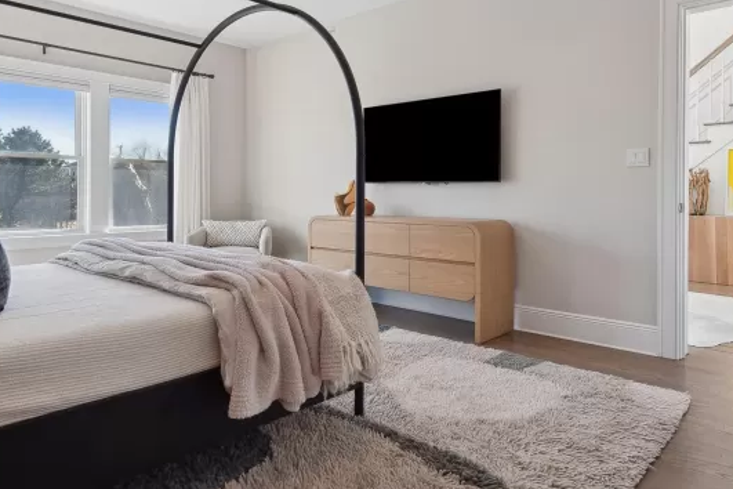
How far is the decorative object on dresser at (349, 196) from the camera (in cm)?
430.9
